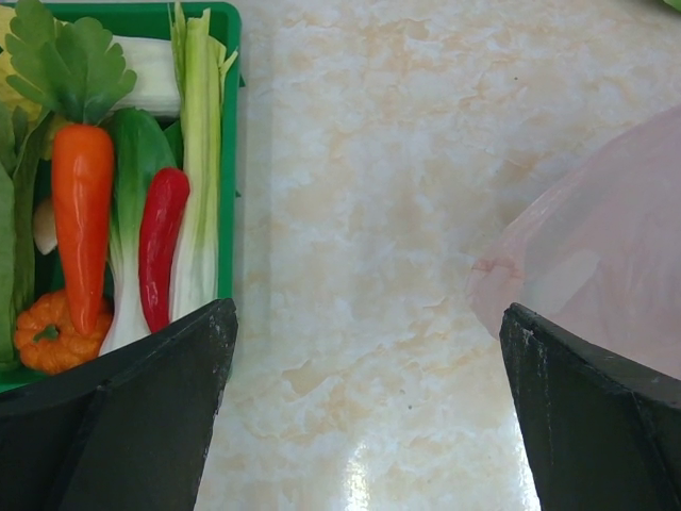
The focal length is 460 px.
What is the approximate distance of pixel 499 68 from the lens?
505mm

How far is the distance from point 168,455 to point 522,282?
0.26 meters

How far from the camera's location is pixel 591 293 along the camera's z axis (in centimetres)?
25.1

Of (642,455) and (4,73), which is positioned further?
(4,73)

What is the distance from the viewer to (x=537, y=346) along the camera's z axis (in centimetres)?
11.4

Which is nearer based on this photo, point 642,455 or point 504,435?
point 642,455

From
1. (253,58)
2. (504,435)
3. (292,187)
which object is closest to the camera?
(504,435)

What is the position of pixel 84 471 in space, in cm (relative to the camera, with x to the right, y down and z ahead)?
(-4.0, 3.4, 7.4)

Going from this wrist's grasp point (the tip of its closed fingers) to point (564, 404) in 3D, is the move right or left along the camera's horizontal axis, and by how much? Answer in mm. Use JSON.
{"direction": "right", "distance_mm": 42}

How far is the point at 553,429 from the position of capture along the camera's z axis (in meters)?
0.10

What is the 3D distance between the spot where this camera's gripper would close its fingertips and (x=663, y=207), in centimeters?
16.1

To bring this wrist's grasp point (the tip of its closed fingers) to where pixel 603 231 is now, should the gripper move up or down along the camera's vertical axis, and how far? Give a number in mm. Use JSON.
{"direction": "up", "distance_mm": 33}

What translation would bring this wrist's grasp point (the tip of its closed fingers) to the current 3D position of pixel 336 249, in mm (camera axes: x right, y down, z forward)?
(-11, -25, 317)

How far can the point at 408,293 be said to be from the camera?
0.46m

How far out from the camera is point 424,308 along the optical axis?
1.483ft

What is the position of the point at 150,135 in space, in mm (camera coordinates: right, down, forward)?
(-163, -103, 402)

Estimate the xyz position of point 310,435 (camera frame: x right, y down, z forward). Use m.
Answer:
(-0.028, 0.168, 0.430)

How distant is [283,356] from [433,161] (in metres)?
0.25

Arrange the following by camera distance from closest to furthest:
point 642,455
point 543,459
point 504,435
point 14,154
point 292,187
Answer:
point 642,455
point 543,459
point 14,154
point 504,435
point 292,187

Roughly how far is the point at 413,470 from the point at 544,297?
22.8 cm

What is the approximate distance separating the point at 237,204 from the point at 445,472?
329mm

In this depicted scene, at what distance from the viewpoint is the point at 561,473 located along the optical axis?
3.95 inches

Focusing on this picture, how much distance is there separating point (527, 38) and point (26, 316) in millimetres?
577

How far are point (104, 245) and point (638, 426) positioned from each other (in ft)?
1.35

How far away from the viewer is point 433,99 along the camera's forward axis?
498mm

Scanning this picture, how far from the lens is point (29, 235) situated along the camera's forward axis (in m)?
0.41
